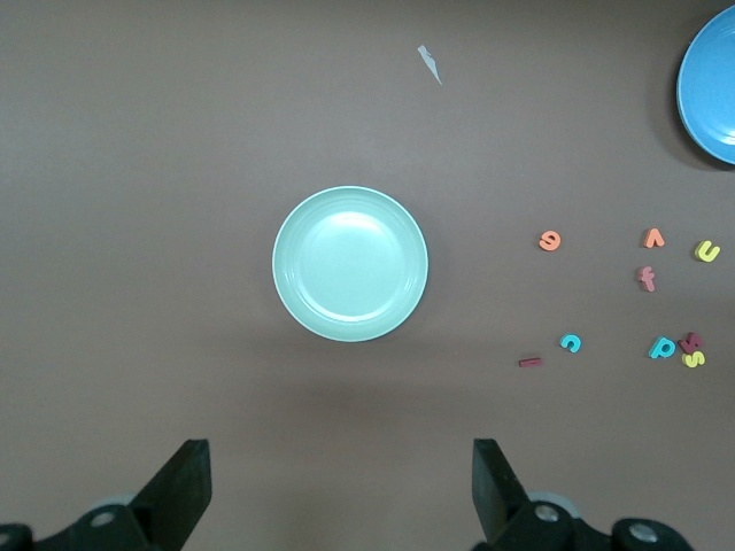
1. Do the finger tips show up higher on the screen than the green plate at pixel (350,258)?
No.
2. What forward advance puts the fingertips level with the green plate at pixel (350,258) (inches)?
About 16.6 inches.
